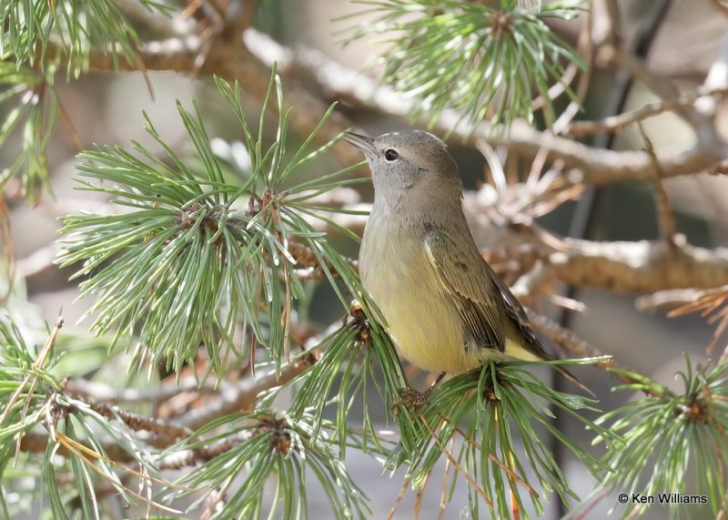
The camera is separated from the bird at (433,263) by 0.44 meters.
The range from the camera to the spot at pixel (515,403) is 0.37 meters.
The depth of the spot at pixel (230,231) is 0.35 meters.
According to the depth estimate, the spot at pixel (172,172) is 0.36 meters from the camera.
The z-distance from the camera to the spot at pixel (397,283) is 0.43 meters.
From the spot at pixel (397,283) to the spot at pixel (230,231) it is 0.09 meters.
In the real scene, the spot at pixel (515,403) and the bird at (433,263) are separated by 0.08 meters, point to point.
